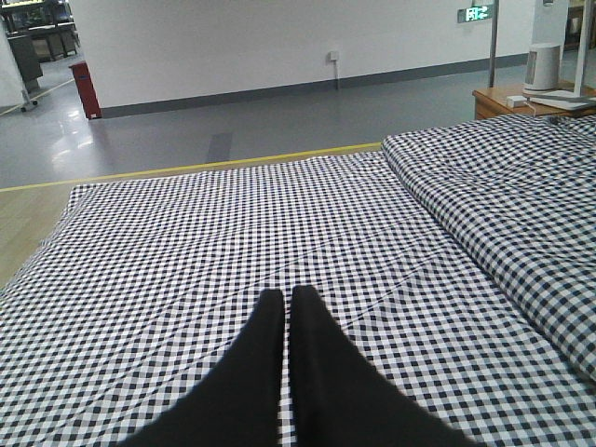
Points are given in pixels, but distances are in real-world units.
Please compute the straight-line distance between the point at column 360, row 277 and the point at column 156, row 252.
48.8 cm

Report the point-to-point distance between the point at column 364, row 388 and the point at column 358, row 160.
141.6 cm

What's the as-the-crow-flies distance from the point at column 489, row 126 to the point at column 257, row 264?
83.3 cm

